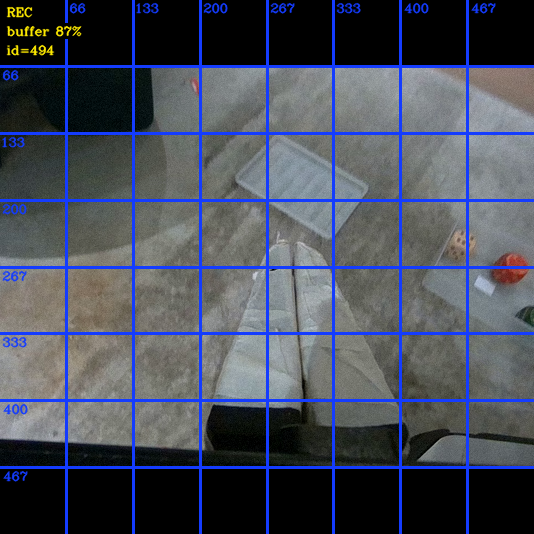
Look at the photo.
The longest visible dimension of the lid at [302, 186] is 28 centimetres.
